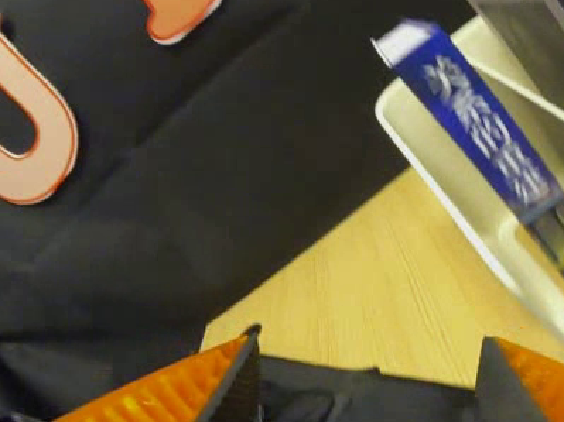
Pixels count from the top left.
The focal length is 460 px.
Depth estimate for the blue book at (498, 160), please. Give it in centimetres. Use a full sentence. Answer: In camera coordinates, the blue book at (498, 160) has a depth of 21.8 centimetres.
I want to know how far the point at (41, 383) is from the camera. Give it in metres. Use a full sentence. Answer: Looking through the camera, the point at (41, 383) is about 0.964 metres away.
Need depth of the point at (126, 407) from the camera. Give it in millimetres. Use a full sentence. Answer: From the lens, the point at (126, 407) is about 105 millimetres away.
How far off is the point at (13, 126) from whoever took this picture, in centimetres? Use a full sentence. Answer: The camera sees the point at (13, 126) at a depth of 70.1 centimetres.
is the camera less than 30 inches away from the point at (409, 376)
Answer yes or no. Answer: yes
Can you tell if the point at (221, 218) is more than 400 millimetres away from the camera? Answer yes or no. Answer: yes
